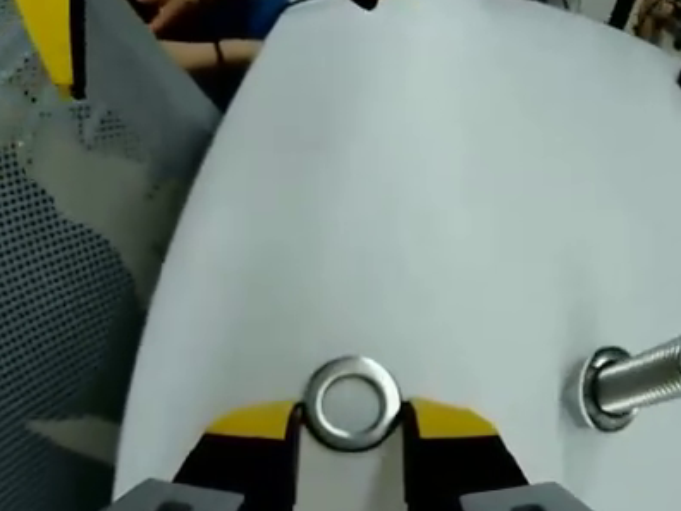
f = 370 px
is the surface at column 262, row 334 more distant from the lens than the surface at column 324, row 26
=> no
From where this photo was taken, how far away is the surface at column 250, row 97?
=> 8.2 inches
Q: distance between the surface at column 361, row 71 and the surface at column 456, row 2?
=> 6.4 inches
